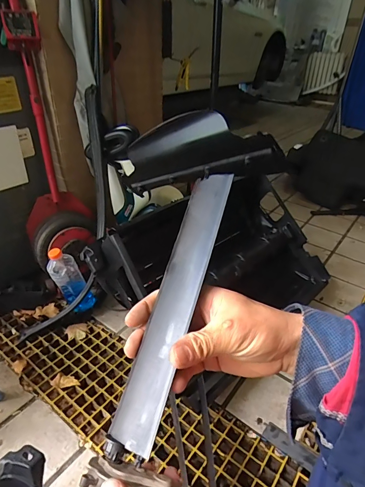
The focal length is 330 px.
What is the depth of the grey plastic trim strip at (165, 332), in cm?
32.6
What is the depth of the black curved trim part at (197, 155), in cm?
38.2
